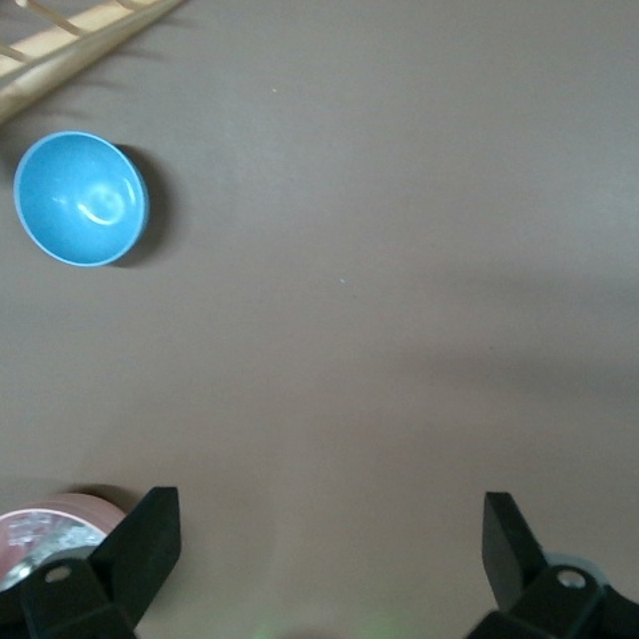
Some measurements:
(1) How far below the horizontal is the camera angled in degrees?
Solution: 77°
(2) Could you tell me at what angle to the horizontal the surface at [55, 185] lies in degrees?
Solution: 41°
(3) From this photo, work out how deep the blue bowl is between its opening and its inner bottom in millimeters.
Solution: 38 millimeters
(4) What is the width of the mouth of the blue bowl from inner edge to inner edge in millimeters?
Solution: 123 millimeters
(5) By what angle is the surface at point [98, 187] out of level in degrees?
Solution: 10°
